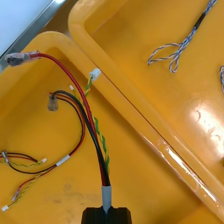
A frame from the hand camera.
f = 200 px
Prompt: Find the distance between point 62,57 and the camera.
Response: roughly 20.7 centimeters

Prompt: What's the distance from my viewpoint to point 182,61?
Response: roughly 27.0 centimeters

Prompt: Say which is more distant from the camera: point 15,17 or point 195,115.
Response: point 195,115

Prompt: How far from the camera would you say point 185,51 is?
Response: roughly 26.8 centimeters

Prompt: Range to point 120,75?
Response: roughly 20.5 centimeters

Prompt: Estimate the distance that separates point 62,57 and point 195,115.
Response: roughly 19.7 centimeters

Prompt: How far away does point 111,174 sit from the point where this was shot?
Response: roughly 29.2 centimeters

